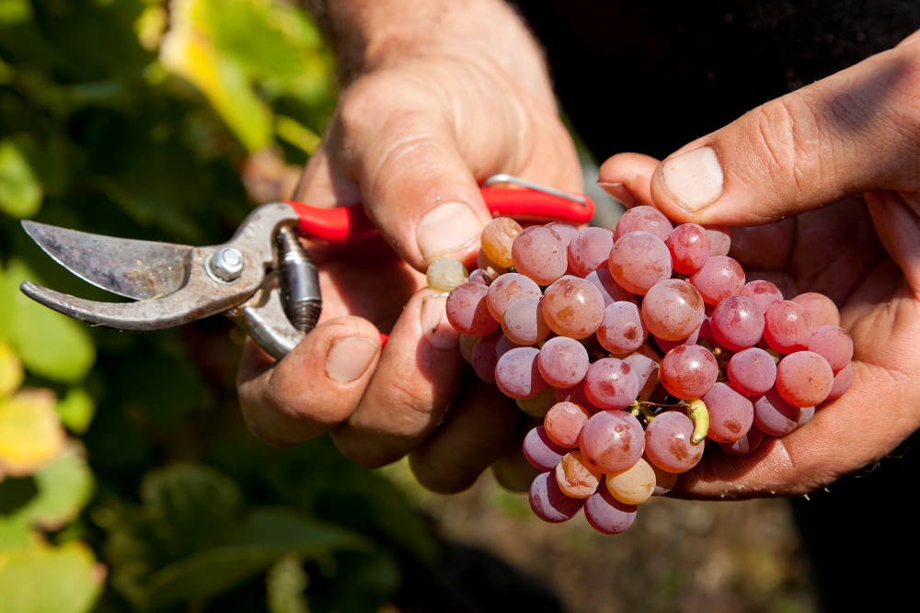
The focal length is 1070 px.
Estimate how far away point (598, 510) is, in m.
0.29
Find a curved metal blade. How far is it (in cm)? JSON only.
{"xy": [116, 261], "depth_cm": 33.2}
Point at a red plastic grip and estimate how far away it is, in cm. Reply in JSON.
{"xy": [493, 198], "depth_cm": 35.8}
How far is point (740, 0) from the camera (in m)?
0.38
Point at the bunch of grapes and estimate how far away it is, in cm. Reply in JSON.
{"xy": [638, 354], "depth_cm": 28.9}
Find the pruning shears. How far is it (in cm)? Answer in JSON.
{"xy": [246, 266], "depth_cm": 34.1}
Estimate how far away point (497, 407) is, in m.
0.35
